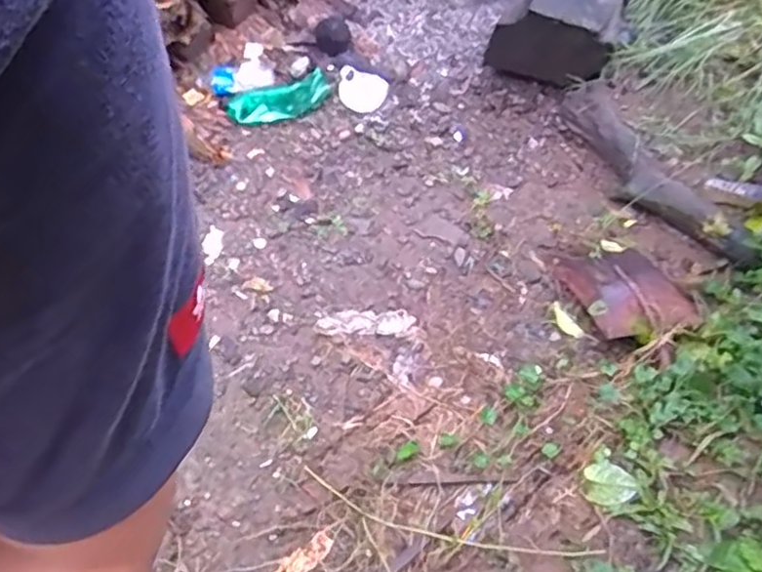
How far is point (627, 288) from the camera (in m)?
1.39
